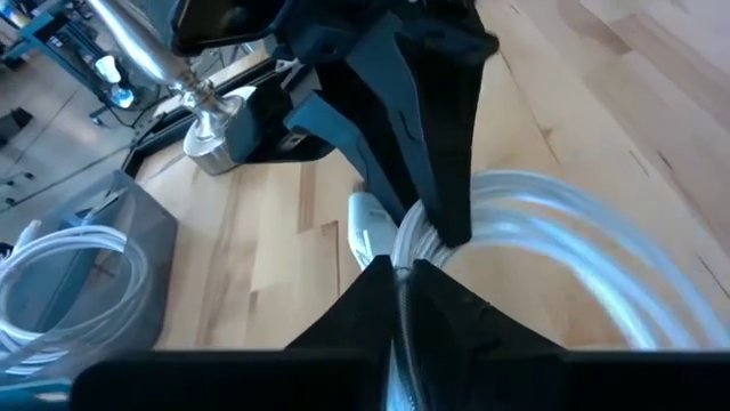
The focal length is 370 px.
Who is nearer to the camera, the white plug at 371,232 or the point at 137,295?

white plug at 371,232

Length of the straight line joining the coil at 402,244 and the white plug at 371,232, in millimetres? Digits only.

18

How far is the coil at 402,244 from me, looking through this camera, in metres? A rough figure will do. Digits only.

0.11

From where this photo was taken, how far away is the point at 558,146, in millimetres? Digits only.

267

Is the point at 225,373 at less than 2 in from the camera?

Yes.

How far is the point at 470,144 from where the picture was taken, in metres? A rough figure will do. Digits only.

0.14

